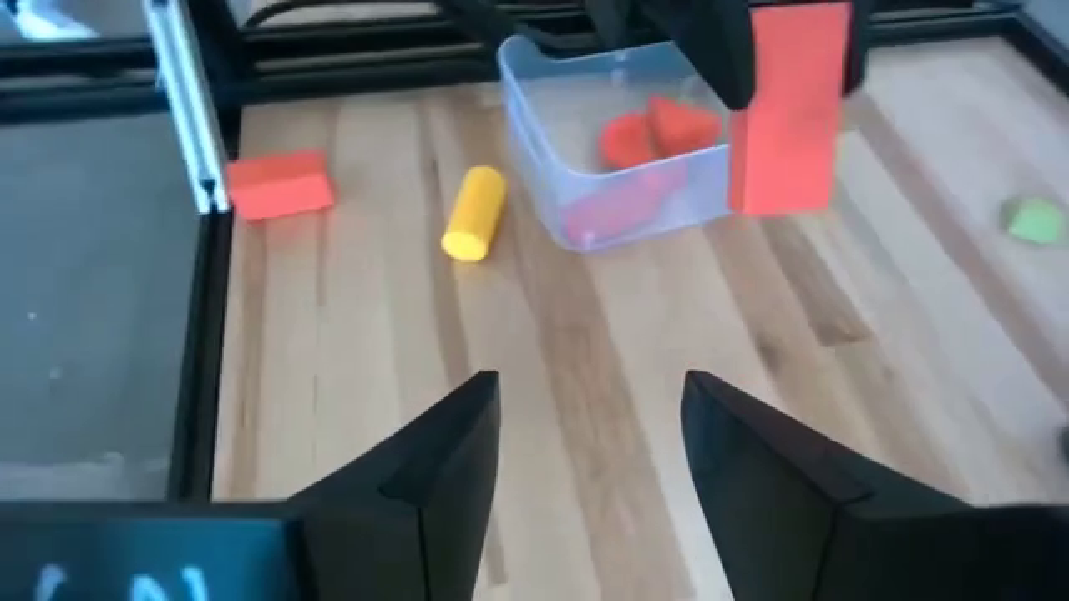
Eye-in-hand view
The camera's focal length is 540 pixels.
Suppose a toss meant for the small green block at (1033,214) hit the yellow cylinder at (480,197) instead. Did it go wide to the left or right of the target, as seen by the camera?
left
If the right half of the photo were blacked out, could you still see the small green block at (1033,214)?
no
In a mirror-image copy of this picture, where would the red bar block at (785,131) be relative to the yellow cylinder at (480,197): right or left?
left
